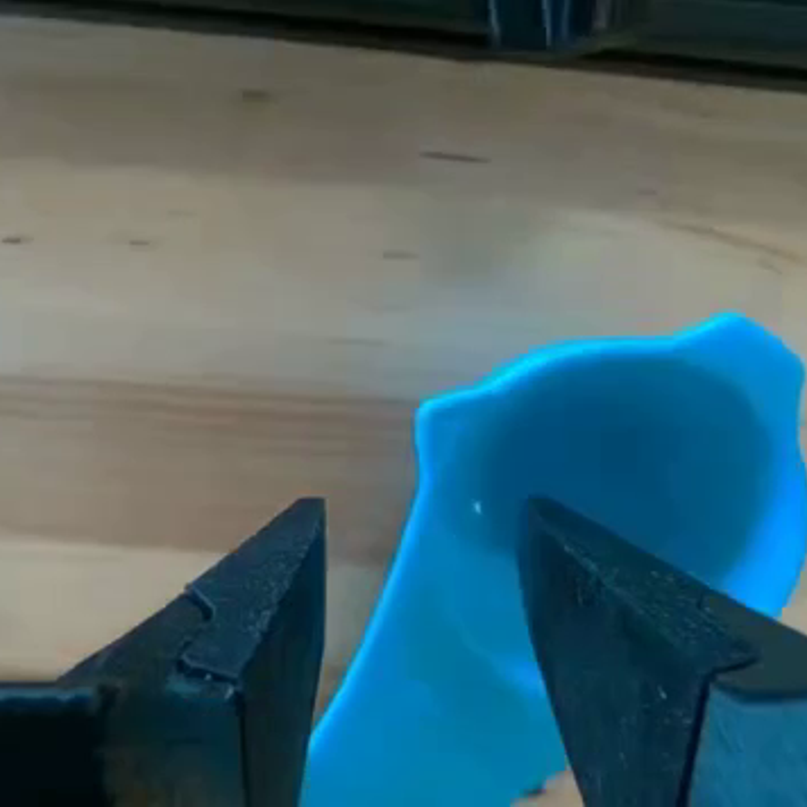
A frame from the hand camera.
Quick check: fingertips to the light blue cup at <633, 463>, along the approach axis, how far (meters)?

~0.014 m

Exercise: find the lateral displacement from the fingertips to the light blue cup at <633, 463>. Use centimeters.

3.4 cm to the right

